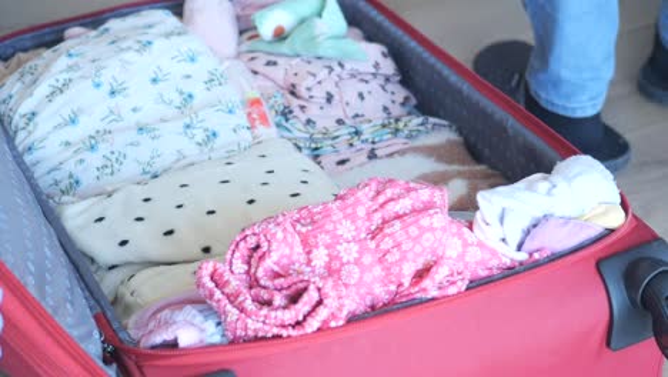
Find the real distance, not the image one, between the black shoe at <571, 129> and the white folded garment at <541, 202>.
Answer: As the crow flies, the black shoe at <571, 129> to the white folded garment at <541, 202> is 14.3 in.
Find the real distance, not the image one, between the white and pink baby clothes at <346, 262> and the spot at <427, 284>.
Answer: As the crow flies, the white and pink baby clothes at <346, 262> to the spot at <427, 284> is 2.4 in.
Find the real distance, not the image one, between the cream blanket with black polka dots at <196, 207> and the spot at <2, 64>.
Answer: As the crow flies, the cream blanket with black polka dots at <196, 207> to the spot at <2, 64> is 15.0 in.
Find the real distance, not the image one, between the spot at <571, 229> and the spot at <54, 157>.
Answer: As the crow flies, the spot at <571, 229> to the spot at <54, 157> is 19.9 in.
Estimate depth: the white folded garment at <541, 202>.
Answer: From the lens, the white folded garment at <541, 202> is about 35.6 in away.
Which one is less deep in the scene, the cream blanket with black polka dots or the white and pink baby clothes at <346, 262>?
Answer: When the cream blanket with black polka dots and the white and pink baby clothes at <346, 262> are compared by distance to the camera, the closer is the white and pink baby clothes.
